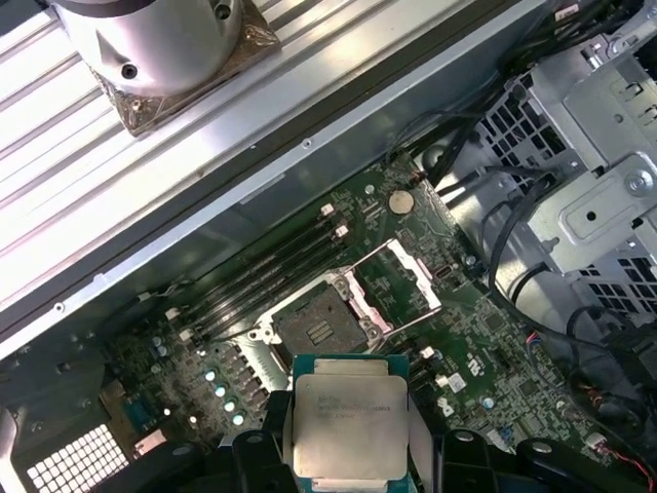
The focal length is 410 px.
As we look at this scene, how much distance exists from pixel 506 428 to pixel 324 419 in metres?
0.23

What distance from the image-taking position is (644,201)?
252 mm

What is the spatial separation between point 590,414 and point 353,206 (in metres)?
0.25

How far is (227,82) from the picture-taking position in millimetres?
374

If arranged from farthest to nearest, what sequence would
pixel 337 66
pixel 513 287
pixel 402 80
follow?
pixel 337 66
pixel 513 287
pixel 402 80

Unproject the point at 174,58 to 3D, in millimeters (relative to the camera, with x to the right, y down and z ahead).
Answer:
(-122, -155, 325)

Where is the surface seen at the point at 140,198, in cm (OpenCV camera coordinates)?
(-16.9, -4.7, 36.8)

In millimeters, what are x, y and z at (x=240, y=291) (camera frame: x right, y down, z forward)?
(-70, 33, 333)

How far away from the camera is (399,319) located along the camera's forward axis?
0.33 metres

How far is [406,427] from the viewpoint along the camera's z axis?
152mm

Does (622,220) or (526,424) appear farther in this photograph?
(526,424)

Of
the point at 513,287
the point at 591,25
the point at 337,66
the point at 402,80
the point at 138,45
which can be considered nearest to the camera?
the point at 402,80

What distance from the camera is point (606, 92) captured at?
25.7cm

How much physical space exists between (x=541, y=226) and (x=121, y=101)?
35.6 centimetres

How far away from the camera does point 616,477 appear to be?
9.4cm

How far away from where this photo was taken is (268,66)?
373 millimetres

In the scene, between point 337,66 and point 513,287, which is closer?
point 513,287

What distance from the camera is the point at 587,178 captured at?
25.3 cm

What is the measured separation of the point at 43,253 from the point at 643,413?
51.0 cm

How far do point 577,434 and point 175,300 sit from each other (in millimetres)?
341

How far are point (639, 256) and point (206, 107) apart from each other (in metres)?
0.36

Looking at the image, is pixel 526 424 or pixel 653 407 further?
pixel 526 424

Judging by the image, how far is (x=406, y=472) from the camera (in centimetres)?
15.1
